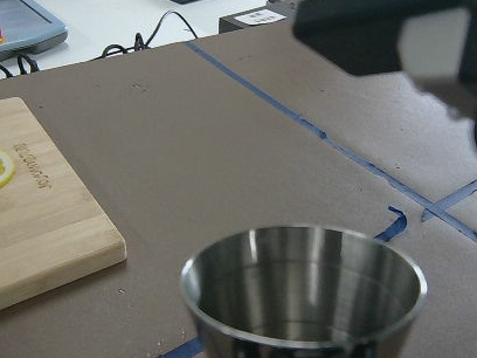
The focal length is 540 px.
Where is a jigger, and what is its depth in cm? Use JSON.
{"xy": [304, 326], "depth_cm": 14.4}
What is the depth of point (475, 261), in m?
0.406
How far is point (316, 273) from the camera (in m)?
0.143
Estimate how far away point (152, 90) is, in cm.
58.9
